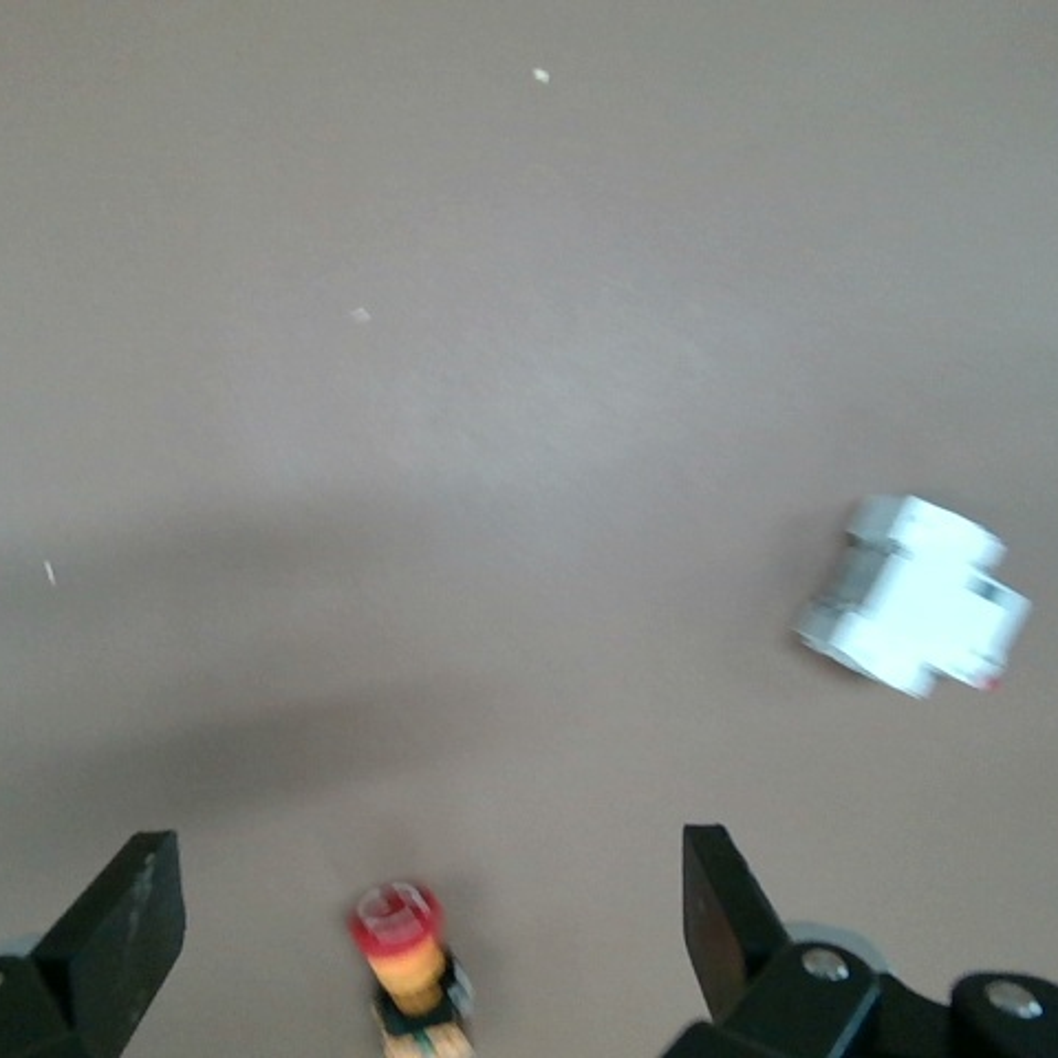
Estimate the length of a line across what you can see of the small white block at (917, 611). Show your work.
True size ≈ 7.7 cm
Edge pixels: (882, 682), (964, 519)
Size in the image = sqrt((964 - 882)^2 + (682 - 519)^2) = 182 px
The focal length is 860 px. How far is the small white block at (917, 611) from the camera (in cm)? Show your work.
Depth = focal length * true size / size in the image = 860 * 7.7 / 182 = 36.4 cm
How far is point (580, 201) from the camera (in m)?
0.364
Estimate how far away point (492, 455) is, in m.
0.367
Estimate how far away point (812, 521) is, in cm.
38.6
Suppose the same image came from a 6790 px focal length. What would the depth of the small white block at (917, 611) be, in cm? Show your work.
Depth = focal length * true size / size in the image = 6790 * 7.7 / 182 = 287.3 cm
